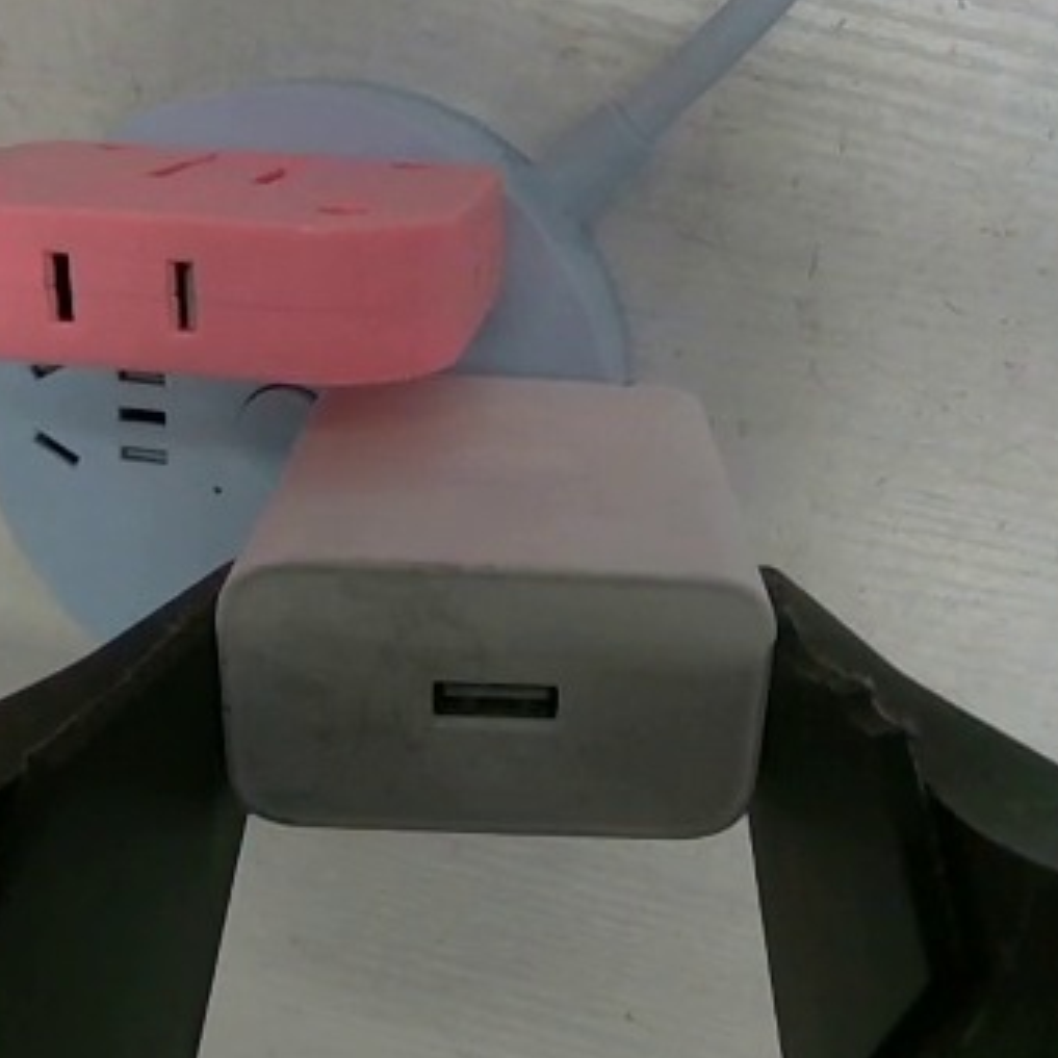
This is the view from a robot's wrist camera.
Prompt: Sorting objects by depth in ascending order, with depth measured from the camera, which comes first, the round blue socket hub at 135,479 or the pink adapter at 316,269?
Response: the pink adapter

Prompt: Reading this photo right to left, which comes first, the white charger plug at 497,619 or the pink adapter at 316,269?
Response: the white charger plug

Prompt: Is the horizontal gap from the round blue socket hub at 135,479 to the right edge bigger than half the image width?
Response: yes

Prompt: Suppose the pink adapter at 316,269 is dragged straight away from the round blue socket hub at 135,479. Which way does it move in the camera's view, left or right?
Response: right

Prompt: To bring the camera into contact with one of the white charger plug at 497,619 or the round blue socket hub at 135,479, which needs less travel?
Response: the white charger plug

